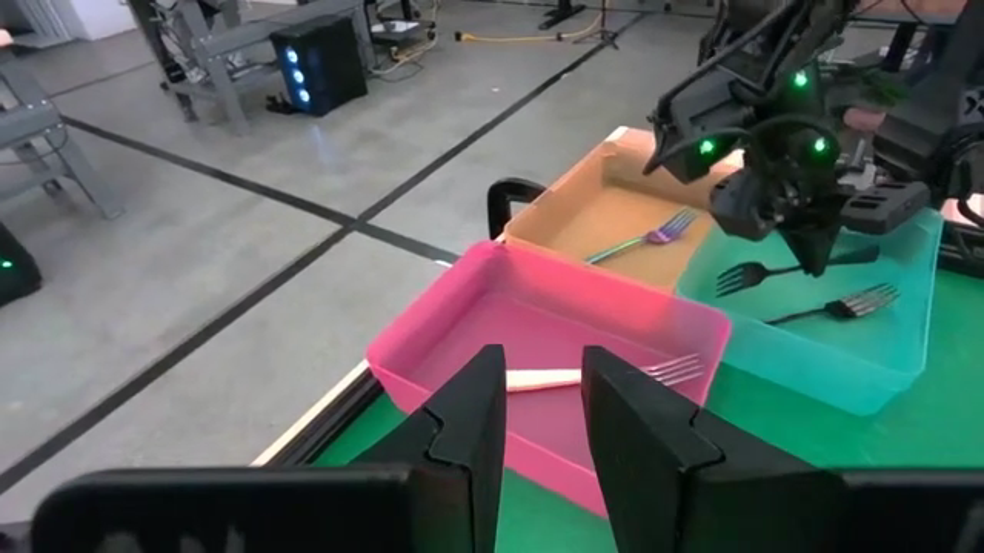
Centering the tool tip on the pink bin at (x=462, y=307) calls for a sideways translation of 1.9 inches to the left.
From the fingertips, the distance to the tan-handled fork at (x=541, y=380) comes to 13.4 inches.
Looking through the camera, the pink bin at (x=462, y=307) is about 20.2 inches away.
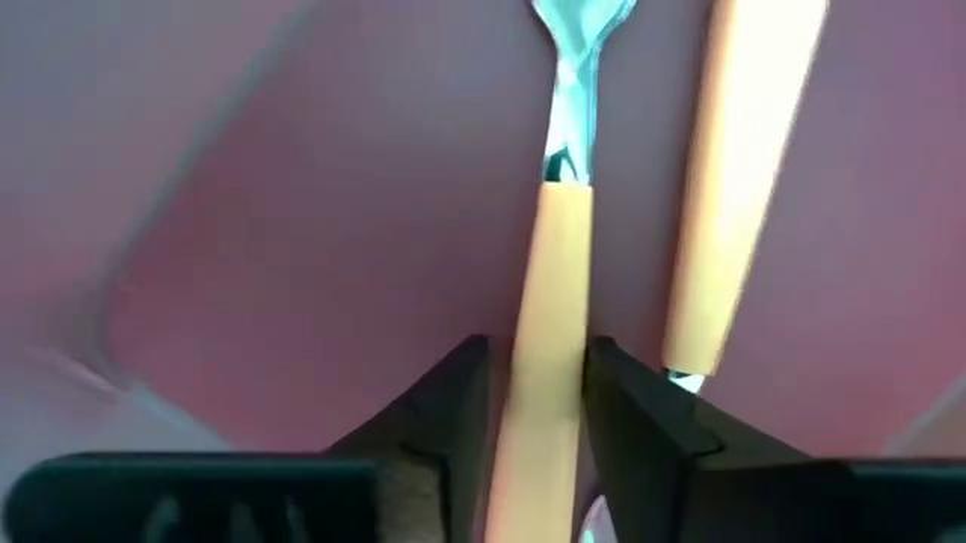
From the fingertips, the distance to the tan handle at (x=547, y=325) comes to 0.4 inches.
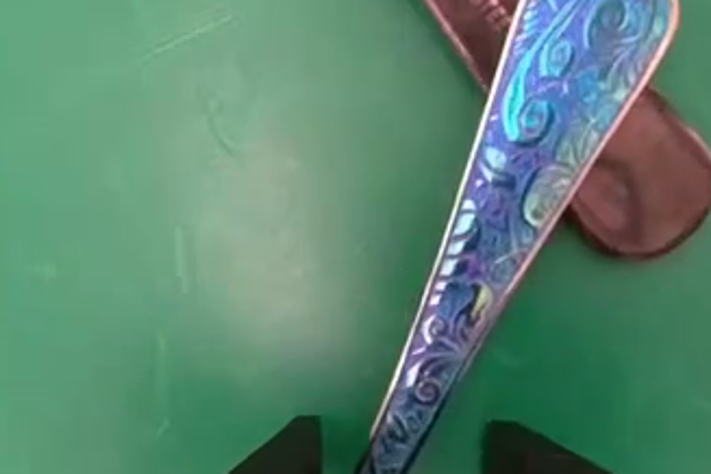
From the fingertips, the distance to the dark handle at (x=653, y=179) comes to 2.0 inches.
